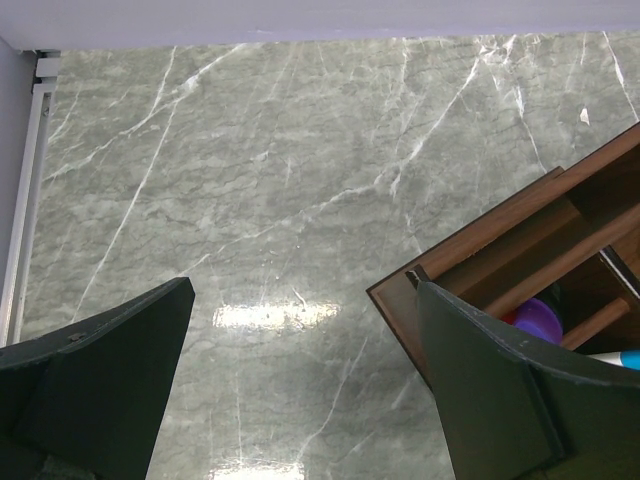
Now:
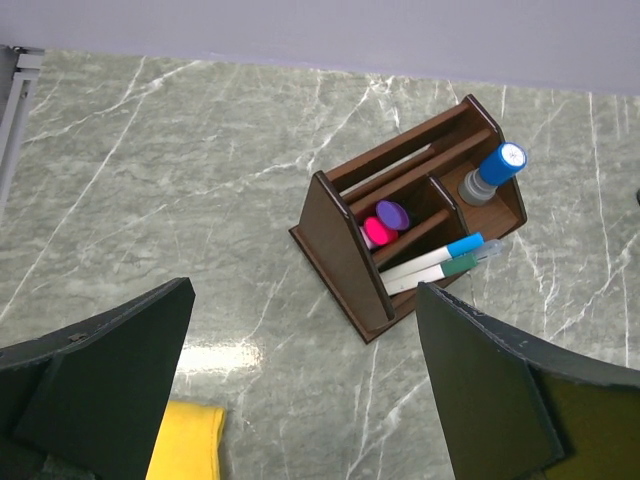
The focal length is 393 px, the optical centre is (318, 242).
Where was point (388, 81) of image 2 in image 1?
[507, 45]
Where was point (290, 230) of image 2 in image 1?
[369, 290]
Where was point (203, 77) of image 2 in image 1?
[249, 68]
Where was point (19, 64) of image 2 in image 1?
[38, 72]
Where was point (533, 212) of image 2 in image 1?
out of view
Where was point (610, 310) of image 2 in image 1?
out of view
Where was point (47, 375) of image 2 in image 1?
on the gripper
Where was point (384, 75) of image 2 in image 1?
[501, 36]
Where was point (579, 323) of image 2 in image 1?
out of view
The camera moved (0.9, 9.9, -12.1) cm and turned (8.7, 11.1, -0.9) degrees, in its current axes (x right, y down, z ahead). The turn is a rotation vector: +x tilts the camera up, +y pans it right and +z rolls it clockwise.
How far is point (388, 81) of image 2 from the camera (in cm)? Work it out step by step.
In image 1: (507, 45)
Lens distortion: small
Corrected for the turn = (507, 45) rotated by (-8.7, -11.1, 0.9) degrees = (415, 127)
Parallax in y = 127 − 81 = 46 px
Pixels from centre = 127 − 242 = -115 px
Depth = (focal length × move down − pixels from centre × move ahead) ÷ parallax = (393 × 9.9 − (-115) × (-12.1)) ÷ 46 = (3890.7 − 1391.5) ÷ 46 = 2499.2 ÷ 46 = 54.3 cm
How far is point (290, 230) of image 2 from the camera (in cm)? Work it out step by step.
In image 1: (369, 290)
Lens distortion: small
Corrected for the turn = (369, 290) rotated by (-8.7, -11.1, 0.9) degrees = (292, 352)
Parallax in y = 352 − 230 = 122 px
Pixels from centre = 352 − 242 = 110 px
Depth = (focal length × move down − pixels from centre × move ahead) ÷ parallax = (393 × 9.9 − 110 × (-12.1)) ÷ 122 = (3890.7 − (-1331)) ÷ 122 = 5221.7 ÷ 122 = 42.8 cm
